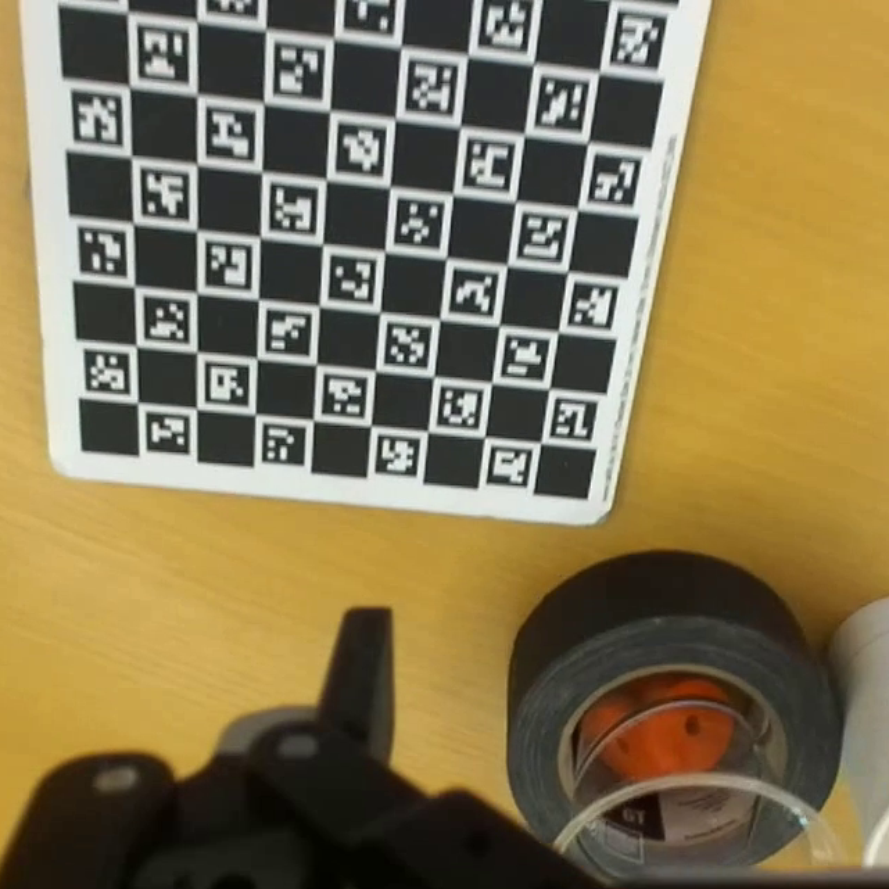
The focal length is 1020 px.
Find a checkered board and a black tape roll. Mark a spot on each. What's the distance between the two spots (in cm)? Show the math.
Checkered board: at (358, 178), depth ≈ 31.8 cm
Black tape roll: at (660, 612), depth ≈ 34.4 cm
Gap in the image plane ≈ 17.0 cm
Depth gap = 34.4 - 31.8 = 2.6 cm
Distance = sqrt(gap in the image plane^2 + depth gap^2) = sqrt(17.0^2 + 2.6^2) = 17.2 cm
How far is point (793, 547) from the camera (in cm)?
38.1
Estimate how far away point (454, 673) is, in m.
0.41
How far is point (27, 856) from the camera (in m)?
0.10
